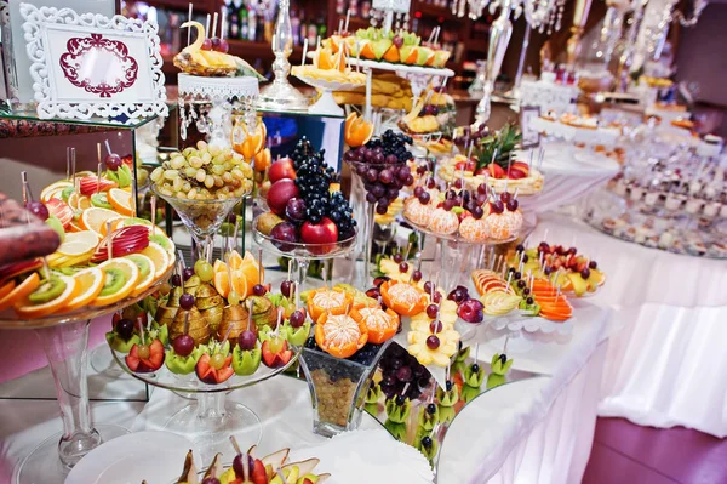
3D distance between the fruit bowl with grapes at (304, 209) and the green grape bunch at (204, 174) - 19 cm
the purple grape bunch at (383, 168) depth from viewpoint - 146 cm
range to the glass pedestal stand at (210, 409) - 119 cm
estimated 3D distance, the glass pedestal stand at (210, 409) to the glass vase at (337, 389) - 20 cm
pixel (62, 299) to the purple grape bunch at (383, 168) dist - 72 cm
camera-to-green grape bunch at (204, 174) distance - 116 cm
